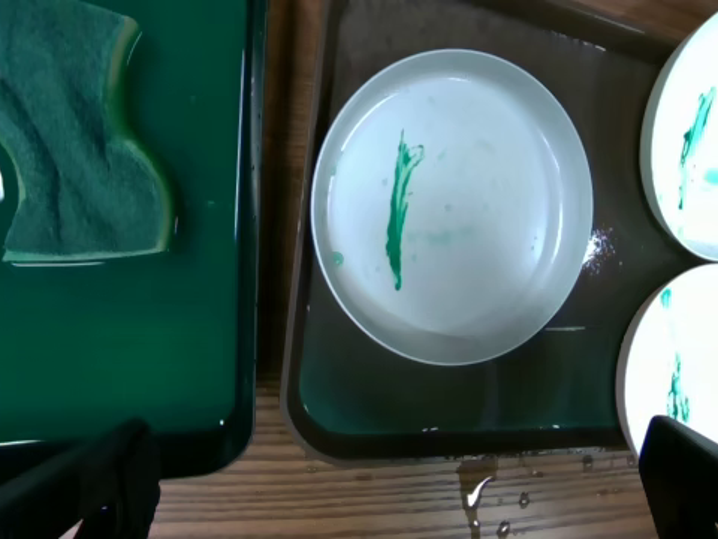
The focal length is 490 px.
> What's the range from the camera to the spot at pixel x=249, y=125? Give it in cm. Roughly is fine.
26 centimetres
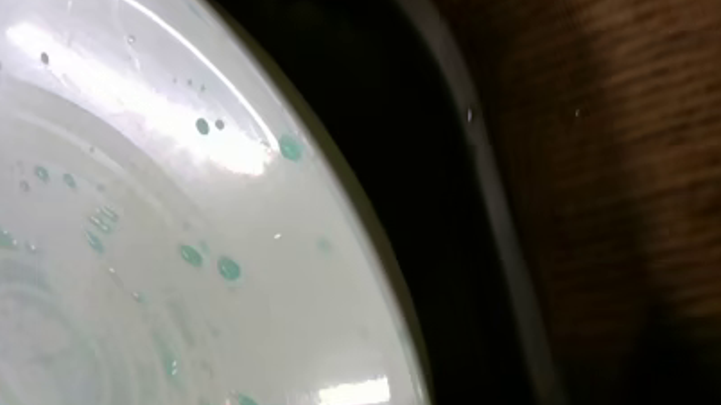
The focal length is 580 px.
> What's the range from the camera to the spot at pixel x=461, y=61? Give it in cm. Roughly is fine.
9 centimetres
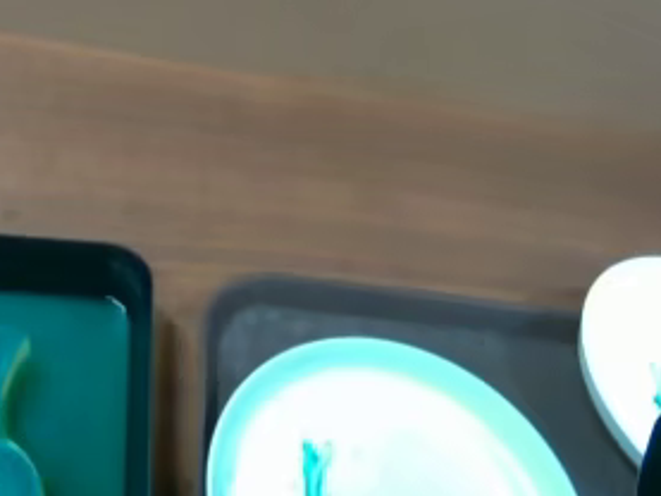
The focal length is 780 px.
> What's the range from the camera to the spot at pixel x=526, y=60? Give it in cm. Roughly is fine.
68 centimetres
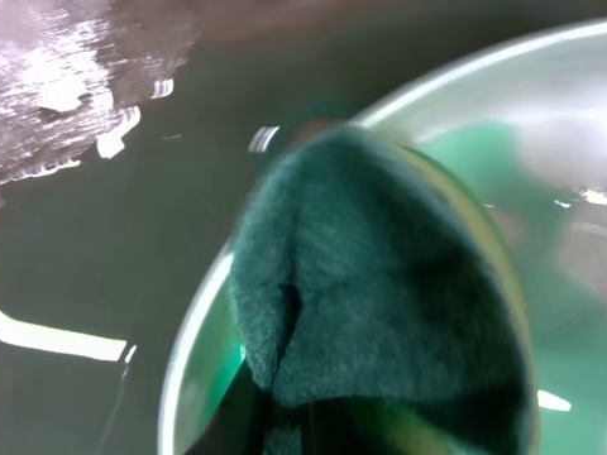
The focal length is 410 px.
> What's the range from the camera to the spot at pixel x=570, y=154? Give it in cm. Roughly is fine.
9 centimetres
